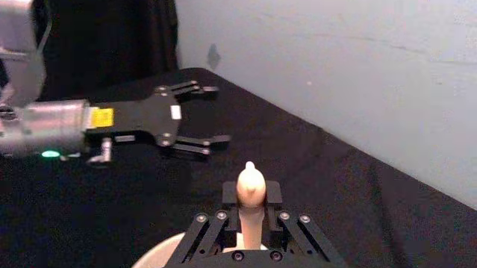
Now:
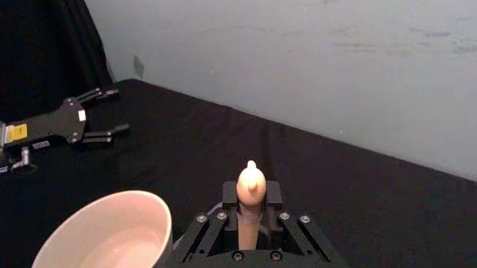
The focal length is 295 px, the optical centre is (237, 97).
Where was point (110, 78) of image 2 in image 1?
[176, 62]
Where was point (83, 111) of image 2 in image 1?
[177, 107]
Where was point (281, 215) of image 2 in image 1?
on the gripper
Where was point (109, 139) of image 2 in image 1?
[206, 151]
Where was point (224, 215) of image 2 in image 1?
on the gripper
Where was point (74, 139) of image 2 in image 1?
[165, 142]
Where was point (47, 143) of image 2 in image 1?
[131, 138]
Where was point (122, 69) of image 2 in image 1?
[194, 55]
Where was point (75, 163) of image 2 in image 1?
[142, 157]
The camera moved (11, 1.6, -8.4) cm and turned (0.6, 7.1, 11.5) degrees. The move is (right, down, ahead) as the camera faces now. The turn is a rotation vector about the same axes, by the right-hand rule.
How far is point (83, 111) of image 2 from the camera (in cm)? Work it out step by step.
In image 1: (177, 107)
Lens distortion: small
Without the rotation = (177, 107) rotated by (-0.6, -7.1, -11.5) degrees = (142, 126)
Shift in x = 142 - 83 = 59 px
Pixels from centre = 142 - 237 = -95 px
Depth = (focal length * move right - pixels from centre * move ahead) / shift = (295 * 11 - (-95) * (-8.4)) / 59 = (3245 - 798) / 59 = 2447 / 59 = 41.5 cm
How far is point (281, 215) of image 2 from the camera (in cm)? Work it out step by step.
In image 1: it moves with the camera, so can't triangulate
Depth by eye ≈ 13.7 cm
